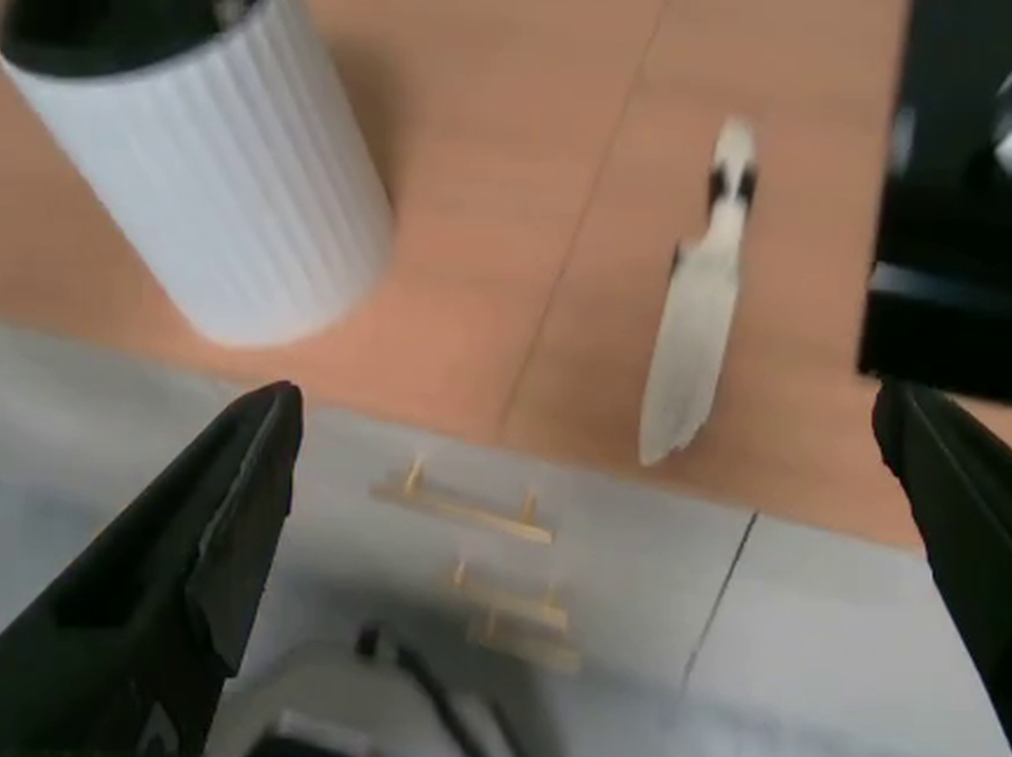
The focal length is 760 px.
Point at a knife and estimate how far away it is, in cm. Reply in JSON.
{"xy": [699, 297], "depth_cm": 45.1}
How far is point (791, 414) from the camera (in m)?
0.427
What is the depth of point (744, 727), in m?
1.074
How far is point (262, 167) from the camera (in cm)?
39.6
